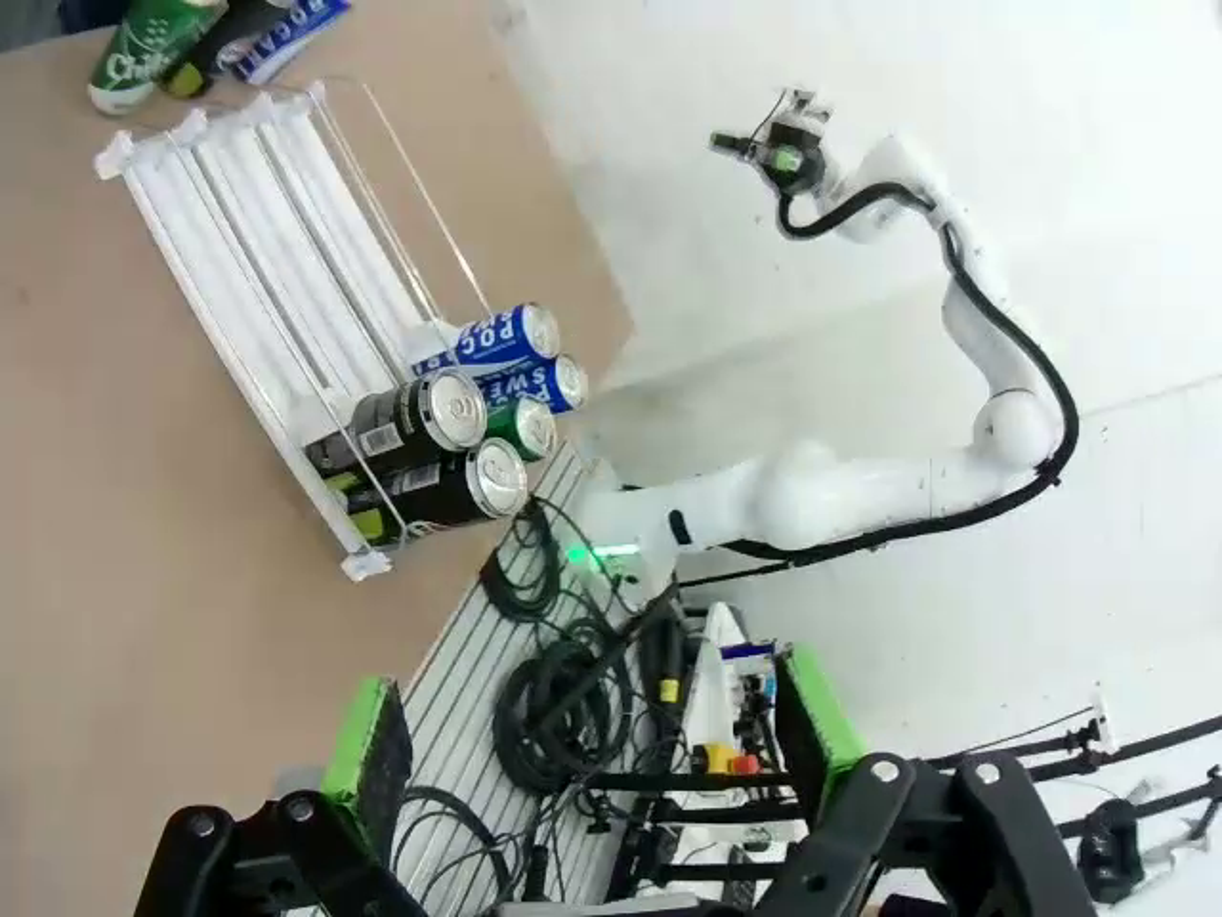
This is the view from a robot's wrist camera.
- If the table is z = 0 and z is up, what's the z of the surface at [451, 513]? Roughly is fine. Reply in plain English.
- Relative to the table, the height of the surface at [451, 513] is 115 mm.
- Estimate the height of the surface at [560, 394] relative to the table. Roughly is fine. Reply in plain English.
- Relative to the table, the height of the surface at [560, 394] is 139 mm.
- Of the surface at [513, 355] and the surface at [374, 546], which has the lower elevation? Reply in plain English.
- Of the surface at [513, 355] and the surface at [374, 546], the surface at [374, 546] is lower.
